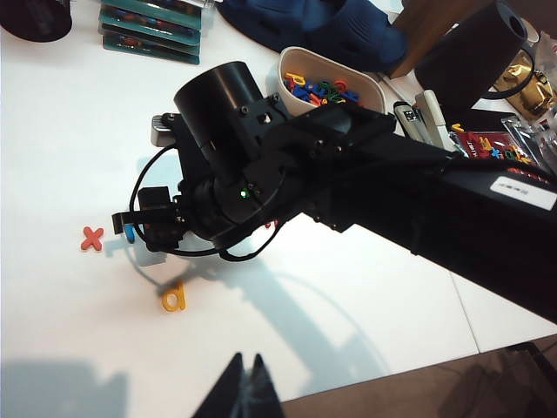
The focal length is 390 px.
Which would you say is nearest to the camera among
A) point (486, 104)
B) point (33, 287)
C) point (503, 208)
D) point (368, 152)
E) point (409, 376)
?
point (503, 208)

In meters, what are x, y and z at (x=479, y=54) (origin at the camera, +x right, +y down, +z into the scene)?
(0.352, -0.282, 0.720)

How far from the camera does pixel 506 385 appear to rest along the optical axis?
58.29 inches

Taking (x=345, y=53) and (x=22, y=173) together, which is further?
(x=345, y=53)

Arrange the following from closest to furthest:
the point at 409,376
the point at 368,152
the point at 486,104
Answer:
the point at 368,152, the point at 486,104, the point at 409,376

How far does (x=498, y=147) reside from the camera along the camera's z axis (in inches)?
31.41

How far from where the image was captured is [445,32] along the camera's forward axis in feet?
2.30

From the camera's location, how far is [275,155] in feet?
0.78

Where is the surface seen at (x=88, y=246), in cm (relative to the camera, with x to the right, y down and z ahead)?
(-20.5, 3.7, 41.2)

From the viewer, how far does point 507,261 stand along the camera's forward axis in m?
0.18

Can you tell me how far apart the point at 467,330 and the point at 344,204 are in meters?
0.45

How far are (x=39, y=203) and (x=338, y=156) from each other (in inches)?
13.54

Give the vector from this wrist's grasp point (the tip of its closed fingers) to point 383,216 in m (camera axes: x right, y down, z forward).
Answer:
(0.062, -0.035, 0.119)

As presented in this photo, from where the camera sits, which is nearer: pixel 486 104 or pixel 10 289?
pixel 10 289

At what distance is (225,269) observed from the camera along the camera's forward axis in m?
0.46

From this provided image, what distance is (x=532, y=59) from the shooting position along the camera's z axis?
75.5 centimetres

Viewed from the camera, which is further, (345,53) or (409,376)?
(409,376)

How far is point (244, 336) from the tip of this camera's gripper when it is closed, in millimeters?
358

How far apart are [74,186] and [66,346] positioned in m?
0.17

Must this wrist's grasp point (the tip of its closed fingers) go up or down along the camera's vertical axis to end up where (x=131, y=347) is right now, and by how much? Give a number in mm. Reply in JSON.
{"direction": "down", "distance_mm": 96}

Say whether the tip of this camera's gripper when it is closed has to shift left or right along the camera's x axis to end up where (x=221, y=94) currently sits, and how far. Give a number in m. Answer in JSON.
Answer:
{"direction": "left", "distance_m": 0.035}

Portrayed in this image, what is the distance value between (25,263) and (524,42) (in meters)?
0.82

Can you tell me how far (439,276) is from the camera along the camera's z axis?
59.0 centimetres

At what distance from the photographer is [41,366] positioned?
0.35m

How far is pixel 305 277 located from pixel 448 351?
22.4cm

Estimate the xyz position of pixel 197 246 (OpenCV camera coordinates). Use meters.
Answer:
(-0.103, 0.042, 0.460)

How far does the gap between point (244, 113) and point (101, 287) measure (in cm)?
25.3
